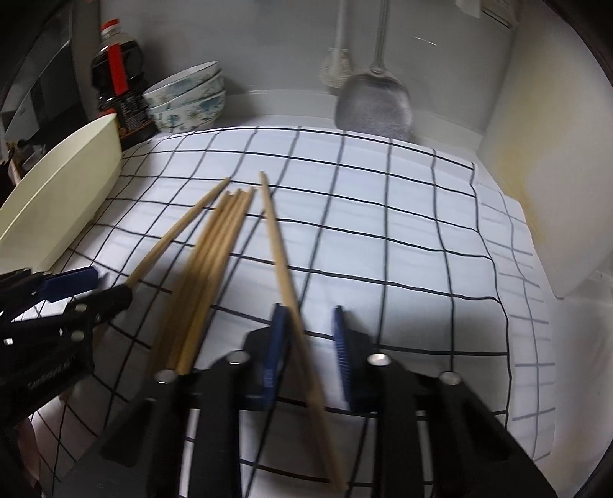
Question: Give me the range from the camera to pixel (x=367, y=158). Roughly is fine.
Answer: 20cm

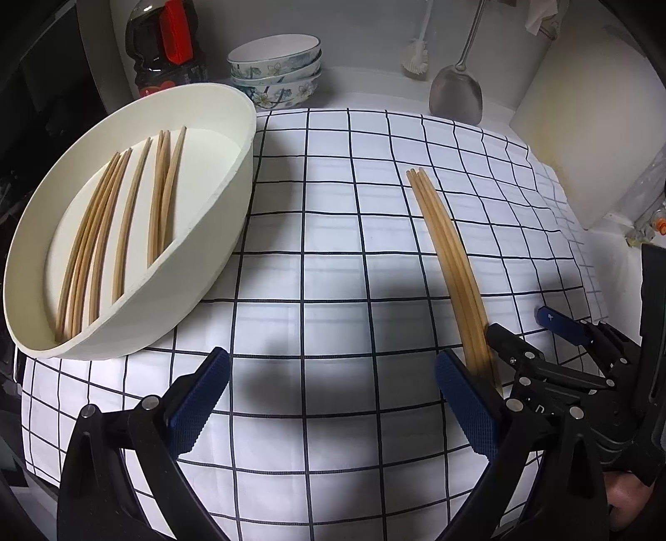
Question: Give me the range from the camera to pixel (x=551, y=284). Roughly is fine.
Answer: 20cm

